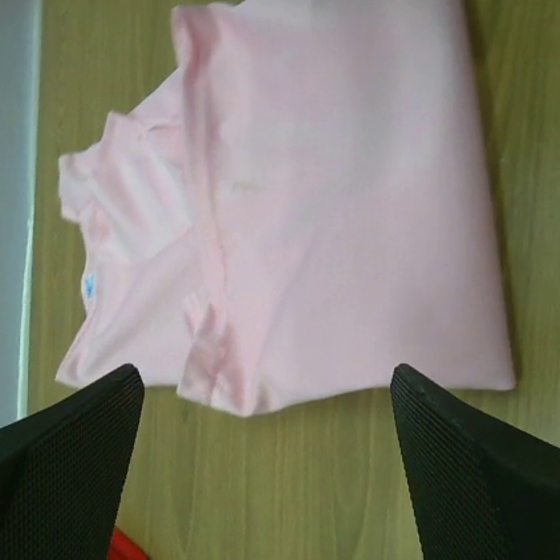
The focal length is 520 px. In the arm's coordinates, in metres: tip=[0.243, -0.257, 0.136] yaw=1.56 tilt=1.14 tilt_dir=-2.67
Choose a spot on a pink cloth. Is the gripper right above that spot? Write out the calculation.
Pink cloth: at (284, 214)
Where the gripper would land: (453, 363)
Gap right in the picture ≈ -0.091 m
Gap up in the picture ≈ 0.080 m
Picture right, in the arm's axes = (cos(yaw), sin(yaw)) = (cos(1.56), sin(1.56)) = (0.011, 1.000)
Picture up, in the arm's axes = (-sin(yaw), cos(yaw)) = (-1.000, 0.011)
Move = gap right * picture right + gap up * picture up = -0.091 * (0.011, 1.000) + 0.080 * (-1.000, 0.011) = (-0.081, -0.090) m
Goal = tip + move = (0.243, -0.257) + (-0.081, -0.090) = (0.162, -0.347) m
Distance to move = sqrt((-0.081)^2 + (-0.090)^2) = 0.121 m
Lined up (within 0.02 m)? 0.121 >= 0.02, so no
